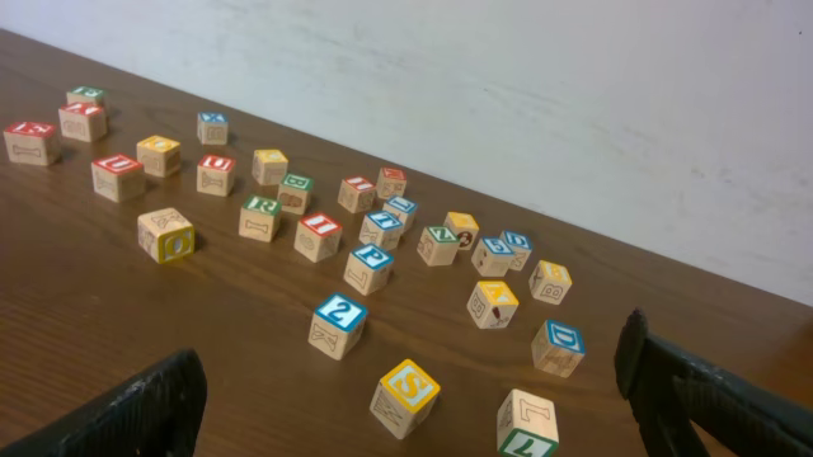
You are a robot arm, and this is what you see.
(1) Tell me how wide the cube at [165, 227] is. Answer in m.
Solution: 0.042 metres
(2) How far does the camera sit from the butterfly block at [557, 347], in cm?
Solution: 33.1 centimetres
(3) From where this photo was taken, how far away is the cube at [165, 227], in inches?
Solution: 12.5 inches
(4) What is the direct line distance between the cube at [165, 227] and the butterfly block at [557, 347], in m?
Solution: 0.323 metres
